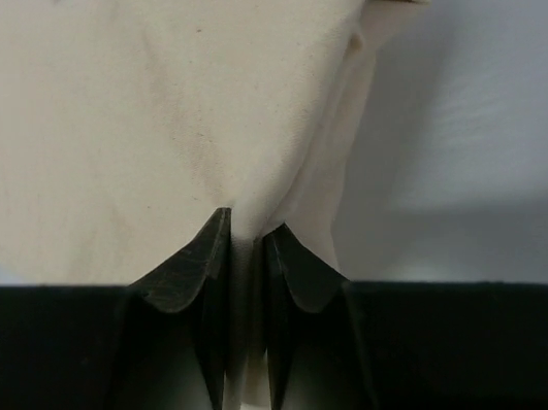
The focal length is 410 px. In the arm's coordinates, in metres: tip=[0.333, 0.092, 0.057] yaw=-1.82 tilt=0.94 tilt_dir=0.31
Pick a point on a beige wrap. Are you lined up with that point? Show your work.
Beige wrap: at (158, 93)
Going straight down, the gripper lands at: (304, 193)
Error right in the picture ~ -0.060 m
Error up in the picture ~ 0.046 m
Picture right, in the arm's axes = (cos(yaw), sin(yaw)) = (cos(-1.82), sin(-1.82)) = (-0.247, -0.969)
Picture up, in the arm's axes = (-sin(yaw), cos(yaw)) = (0.969, -0.247)
Move = error right * picture right + error up * picture up = -0.060 * (-0.247, -0.969) + 0.046 * (0.969, -0.247) = (0.059, 0.047) m
Target = tip + move = (0.333, 0.092) + (0.059, 0.047) = (0.392, 0.139) m
Distance to move = sqrt(0.059**2 + 0.047**2) = 0.075 m
Lined up (within 0.02 m)? 0.075 >= 0.02, so no
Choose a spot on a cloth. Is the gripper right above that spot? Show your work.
Cloth: at (247, 232)
Going straight down, the gripper lands at: (304, 193)
Error right in the picture ~ 0.022 m (measured in the arm's xy plane; from this camera angle, the point appears left of the landing spot)
Error up in the picture ~ 0.003 m
Picture right, in the arm's axes = (cos(yaw), sin(yaw)) = (cos(-1.82), sin(-1.82)) = (-0.247, -0.969)
Picture up, in the arm's axes = (-sin(yaw), cos(yaw)) = (0.969, -0.247)
Move = error right * picture right + error up * picture up = 0.022 * (-0.247, -0.969) + 0.003 * (0.969, -0.247) = (-0.003, -0.022) m
Target = tip + move = (0.333, 0.092) + (-0.003, -0.022) = (0.330, 0.070) m
Distance to move = sqrt((-0.003)**2 + (-0.022)**2) = 0.022 m
Lined up (within 0.02 m)? 0.022 >= 0.02, so no
